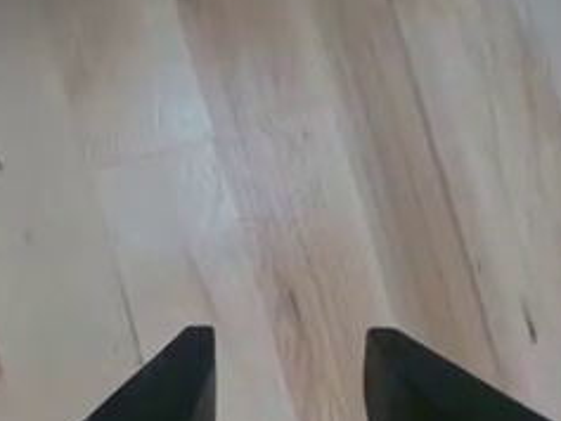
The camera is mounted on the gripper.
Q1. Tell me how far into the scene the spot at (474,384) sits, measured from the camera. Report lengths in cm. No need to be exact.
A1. 9

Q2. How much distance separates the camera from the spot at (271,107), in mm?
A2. 264

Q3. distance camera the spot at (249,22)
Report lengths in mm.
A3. 263

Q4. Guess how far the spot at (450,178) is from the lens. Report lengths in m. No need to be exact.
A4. 0.28

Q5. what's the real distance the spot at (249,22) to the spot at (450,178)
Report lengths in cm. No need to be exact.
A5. 9

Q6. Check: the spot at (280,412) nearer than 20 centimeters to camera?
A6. No.

